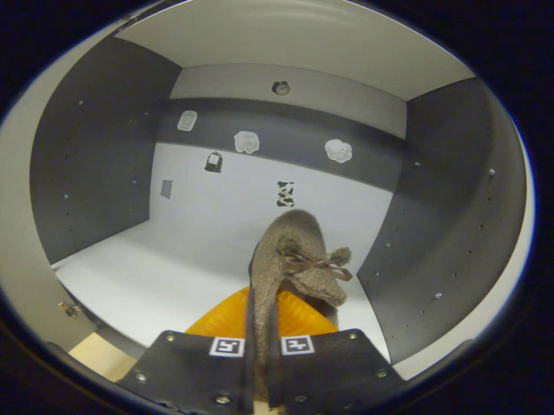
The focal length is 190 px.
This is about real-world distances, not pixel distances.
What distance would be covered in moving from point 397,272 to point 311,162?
252 mm

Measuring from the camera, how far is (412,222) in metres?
0.225

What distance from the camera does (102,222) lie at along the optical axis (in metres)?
0.222

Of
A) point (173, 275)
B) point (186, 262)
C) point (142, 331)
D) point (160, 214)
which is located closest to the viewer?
point (142, 331)

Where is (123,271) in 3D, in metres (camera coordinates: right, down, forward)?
(-0.223, 0.108, 0.187)

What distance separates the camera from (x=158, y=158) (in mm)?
328

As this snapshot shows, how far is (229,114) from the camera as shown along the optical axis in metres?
0.301

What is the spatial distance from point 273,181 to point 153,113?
0.300 meters

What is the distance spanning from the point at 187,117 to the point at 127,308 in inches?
15.22

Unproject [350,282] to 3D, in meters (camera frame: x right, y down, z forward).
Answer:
(0.148, 0.166, 0.318)

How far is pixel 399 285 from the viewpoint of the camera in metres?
0.205

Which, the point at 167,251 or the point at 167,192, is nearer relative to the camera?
the point at 167,251

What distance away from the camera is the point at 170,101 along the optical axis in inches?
11.39

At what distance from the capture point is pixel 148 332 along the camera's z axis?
0.116m

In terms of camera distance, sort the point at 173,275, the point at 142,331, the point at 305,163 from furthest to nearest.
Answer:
the point at 305,163, the point at 173,275, the point at 142,331

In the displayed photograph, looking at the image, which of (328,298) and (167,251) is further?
(167,251)

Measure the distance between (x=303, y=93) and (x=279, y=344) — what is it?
38.2 centimetres

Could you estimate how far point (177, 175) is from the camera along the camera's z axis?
1.109ft

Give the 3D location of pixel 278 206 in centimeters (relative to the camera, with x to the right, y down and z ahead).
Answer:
(0.3, -0.3, 34.1)

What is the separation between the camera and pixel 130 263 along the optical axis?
21.3 cm

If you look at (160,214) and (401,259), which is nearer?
(401,259)

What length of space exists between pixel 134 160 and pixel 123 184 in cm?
5.8

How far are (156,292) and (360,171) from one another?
39.2 cm
